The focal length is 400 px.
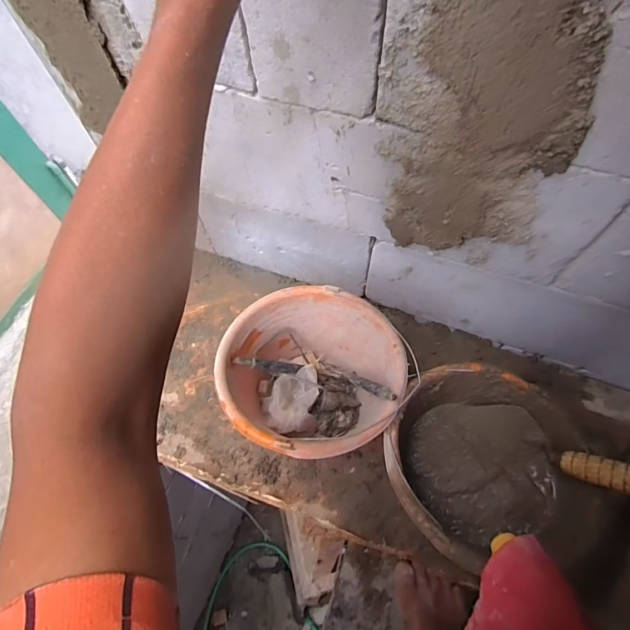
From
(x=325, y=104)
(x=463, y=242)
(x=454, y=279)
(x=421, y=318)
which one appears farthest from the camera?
(x=421, y=318)

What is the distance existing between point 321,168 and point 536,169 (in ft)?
0.831

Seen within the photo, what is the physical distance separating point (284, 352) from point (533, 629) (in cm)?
48.8

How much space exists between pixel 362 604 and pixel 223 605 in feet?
5.580

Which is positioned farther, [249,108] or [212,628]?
[212,628]

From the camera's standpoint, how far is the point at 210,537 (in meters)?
1.520

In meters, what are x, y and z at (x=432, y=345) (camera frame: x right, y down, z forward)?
(0.223, 0.058, 0.769)

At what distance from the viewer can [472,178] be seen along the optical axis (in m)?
0.450

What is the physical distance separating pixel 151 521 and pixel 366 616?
557mm

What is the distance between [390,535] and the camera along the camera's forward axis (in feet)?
2.057

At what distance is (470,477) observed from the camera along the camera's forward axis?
0.561 metres

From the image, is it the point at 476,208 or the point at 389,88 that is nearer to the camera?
the point at 389,88

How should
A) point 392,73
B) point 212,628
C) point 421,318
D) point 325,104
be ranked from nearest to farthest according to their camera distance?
point 392,73
point 325,104
point 421,318
point 212,628

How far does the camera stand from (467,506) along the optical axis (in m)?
0.546

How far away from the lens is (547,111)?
0.360m

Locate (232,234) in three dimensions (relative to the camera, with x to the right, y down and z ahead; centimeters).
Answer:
(-15.7, -15.3, 76.4)

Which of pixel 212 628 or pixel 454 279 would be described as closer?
pixel 454 279

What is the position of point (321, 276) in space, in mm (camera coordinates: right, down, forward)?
(12, -74, 783)

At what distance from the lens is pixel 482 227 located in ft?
1.669

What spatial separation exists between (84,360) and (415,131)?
0.391m

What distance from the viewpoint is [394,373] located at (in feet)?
1.856

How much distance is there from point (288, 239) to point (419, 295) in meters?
0.253

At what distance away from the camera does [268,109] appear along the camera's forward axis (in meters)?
0.482
